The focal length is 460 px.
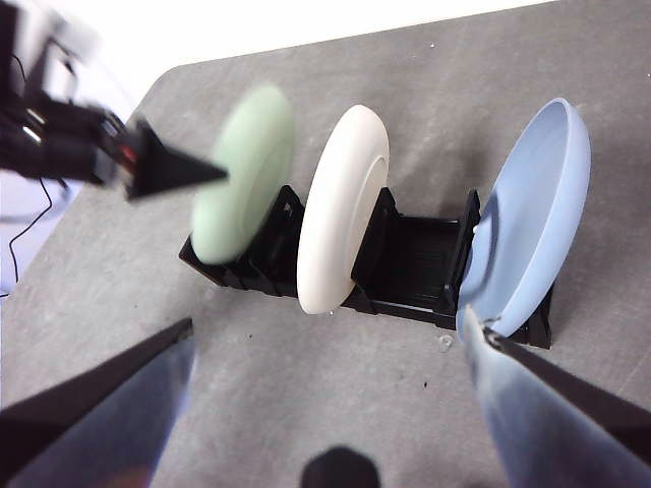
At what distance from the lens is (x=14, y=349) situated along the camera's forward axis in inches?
28.23

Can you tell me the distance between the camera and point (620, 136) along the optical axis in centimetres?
46.0

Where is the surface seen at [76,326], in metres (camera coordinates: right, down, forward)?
(-0.378, 0.125, 0.680)

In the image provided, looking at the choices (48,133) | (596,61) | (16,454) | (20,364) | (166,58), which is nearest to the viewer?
(16,454)

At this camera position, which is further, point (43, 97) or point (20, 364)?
point (20, 364)

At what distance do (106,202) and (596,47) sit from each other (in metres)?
0.785

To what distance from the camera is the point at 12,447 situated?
0.209 feet

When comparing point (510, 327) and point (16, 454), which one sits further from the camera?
point (510, 327)

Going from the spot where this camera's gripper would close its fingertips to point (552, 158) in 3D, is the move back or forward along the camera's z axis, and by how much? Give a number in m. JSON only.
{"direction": "forward", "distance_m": 0.208}

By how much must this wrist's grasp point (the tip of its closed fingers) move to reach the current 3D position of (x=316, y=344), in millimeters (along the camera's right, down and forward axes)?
(-18, 83, 355)

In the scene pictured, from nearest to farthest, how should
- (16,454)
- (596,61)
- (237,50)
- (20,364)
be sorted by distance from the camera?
(16,454)
(596,61)
(20,364)
(237,50)

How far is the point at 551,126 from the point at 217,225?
0.954 feet

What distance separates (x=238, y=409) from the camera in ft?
1.596

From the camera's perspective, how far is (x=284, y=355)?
49.8cm

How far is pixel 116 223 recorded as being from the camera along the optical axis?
2.554ft

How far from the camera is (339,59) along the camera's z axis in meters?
0.747

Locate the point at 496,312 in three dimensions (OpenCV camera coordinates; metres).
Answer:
(0.111, 0.048, 0.311)

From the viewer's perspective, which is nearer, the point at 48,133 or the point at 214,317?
the point at 48,133

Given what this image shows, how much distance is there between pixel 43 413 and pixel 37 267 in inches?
34.31

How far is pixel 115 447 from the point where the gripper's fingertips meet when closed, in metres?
0.063

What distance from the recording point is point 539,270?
27.2cm

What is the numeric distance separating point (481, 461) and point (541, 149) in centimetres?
25.5

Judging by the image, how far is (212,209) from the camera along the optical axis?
0.415m

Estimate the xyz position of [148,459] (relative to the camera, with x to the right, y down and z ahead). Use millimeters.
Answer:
(-42, 49, 103)

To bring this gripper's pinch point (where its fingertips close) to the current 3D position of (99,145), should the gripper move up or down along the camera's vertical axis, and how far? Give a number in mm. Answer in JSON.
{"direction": "up", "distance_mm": 99}

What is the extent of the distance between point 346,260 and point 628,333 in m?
0.234

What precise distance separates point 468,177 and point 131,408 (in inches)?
18.82
